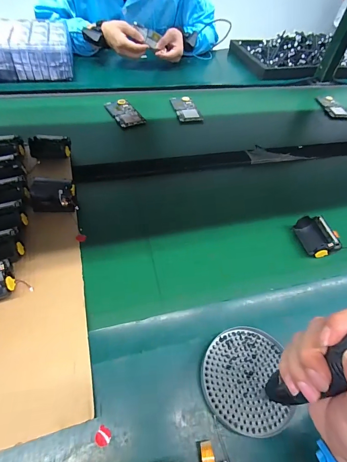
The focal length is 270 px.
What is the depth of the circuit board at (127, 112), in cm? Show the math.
Edge pixels: (104, 105), (145, 123)
Actual size ≈ 11.6 cm
Apparent size = √((145 − 104)² + (123 − 105)²) = 45 px
Depth = focal length × actual size ÷ apparent size = 270 × 11.6 ÷ 45 = 69.6 cm
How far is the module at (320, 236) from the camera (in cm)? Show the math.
Edge pixels: (304, 216), (328, 254)
Actual size ≈ 8.0 cm
Apparent size = √((328 − 304)² + (254 − 216)²) = 45 px
Depth = focal length × actual size ÷ apparent size = 270 × 8.0 ÷ 45 = 48.0 cm
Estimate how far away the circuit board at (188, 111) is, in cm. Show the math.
Edge pixels: (169, 100), (202, 121)
Actual size ≈ 10.7 cm
Apparent size = √((202 − 169)² + (121 − 100)²) = 39 px
Depth = focal length × actual size ÷ apparent size = 270 × 10.7 ÷ 39 = 74.1 cm
